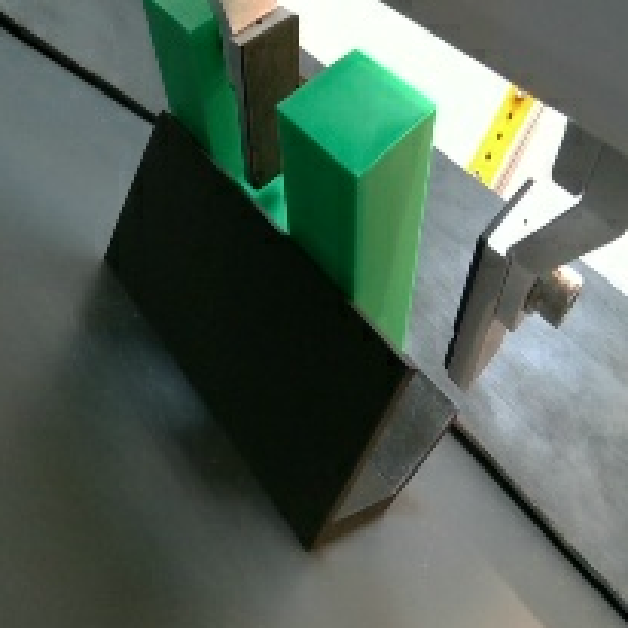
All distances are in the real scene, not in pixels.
measured distance the point at (620, 416) to the point at (382, 297): 293mm.
distance from the point at (388, 25) to the point at (208, 507): 553mm.
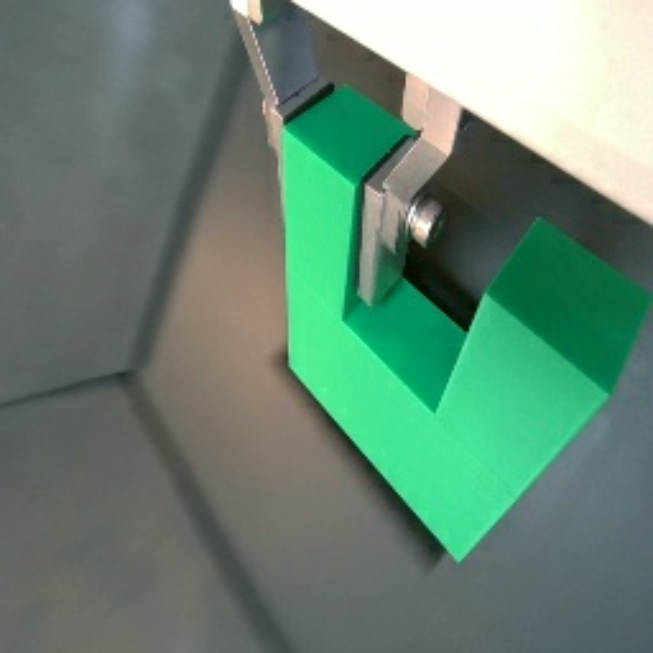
measured distance the point at (34, 281) to the point at (258, 417): 218mm.
distance from the point at (516, 378) to the point at (212, 608): 284mm.
